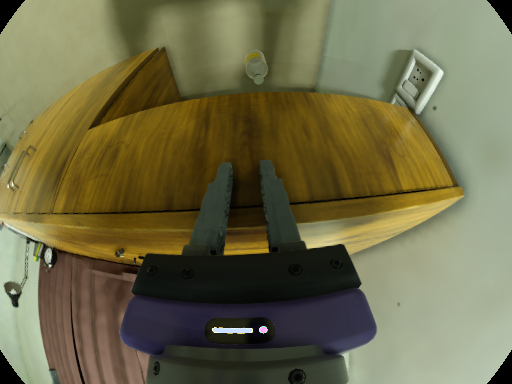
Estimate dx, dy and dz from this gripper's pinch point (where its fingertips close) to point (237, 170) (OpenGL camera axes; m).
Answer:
(-0.009, 0.000, -0.011)

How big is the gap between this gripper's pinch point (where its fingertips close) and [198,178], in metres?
0.050

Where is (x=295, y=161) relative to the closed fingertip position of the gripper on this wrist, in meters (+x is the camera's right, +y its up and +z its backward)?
(0.050, 0.010, -0.015)

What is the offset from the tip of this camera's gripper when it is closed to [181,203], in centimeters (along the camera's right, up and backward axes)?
(-6.2, -3.2, 0.4)

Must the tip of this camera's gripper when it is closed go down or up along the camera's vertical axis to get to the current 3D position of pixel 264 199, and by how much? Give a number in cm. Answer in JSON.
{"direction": "down", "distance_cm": 2.6}

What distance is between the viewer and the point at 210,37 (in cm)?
52.4

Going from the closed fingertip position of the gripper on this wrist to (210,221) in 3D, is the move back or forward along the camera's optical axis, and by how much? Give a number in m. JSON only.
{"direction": "back", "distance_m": 0.073}

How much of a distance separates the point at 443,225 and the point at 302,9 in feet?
2.654

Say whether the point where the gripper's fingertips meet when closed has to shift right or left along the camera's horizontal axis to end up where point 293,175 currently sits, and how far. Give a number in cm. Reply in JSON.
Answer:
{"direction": "right", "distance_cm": 4.6}

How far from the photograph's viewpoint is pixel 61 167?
201 mm

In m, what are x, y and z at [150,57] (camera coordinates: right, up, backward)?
(-0.372, 0.474, -0.437)

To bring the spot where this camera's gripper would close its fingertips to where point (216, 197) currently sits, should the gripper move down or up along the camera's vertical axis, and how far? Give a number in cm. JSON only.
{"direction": "down", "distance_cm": 2.4}

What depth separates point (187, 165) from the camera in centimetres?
18.3

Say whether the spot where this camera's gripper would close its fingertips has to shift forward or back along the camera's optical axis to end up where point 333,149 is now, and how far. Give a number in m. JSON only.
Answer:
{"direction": "forward", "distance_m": 0.022}

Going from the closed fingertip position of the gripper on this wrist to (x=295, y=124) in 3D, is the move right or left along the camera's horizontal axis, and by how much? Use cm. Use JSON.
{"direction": "right", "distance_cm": 5.8}

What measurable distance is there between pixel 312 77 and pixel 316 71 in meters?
0.039

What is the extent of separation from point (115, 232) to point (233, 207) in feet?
0.458

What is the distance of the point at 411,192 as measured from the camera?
164mm

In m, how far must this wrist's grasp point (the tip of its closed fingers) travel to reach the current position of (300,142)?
0.074

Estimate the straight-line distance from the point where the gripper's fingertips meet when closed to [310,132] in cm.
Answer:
9.6
